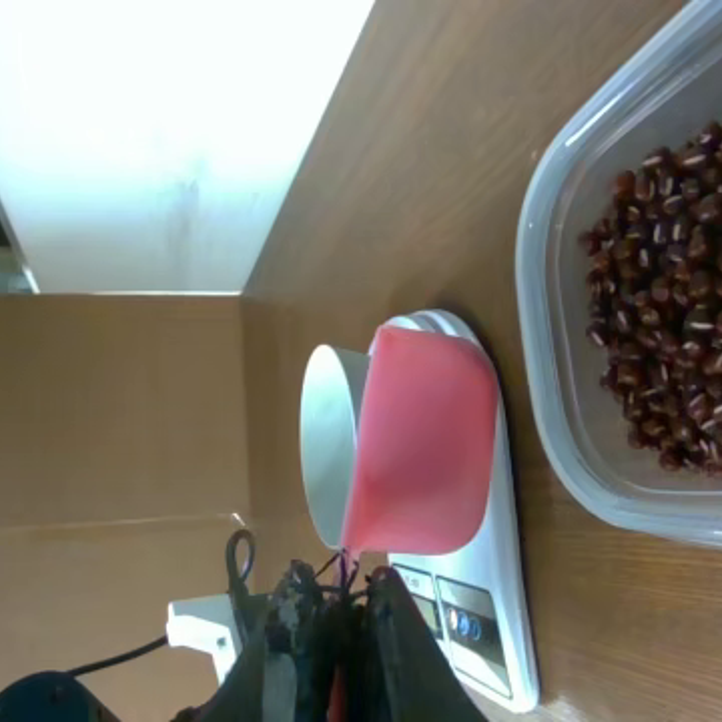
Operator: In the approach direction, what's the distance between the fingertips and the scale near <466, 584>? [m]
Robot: About 0.20 meters
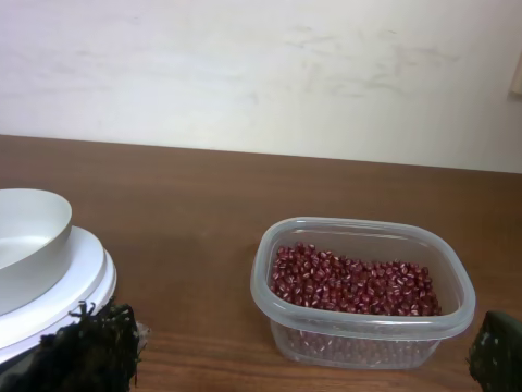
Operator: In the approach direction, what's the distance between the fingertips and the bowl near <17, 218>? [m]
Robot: About 0.19 meters
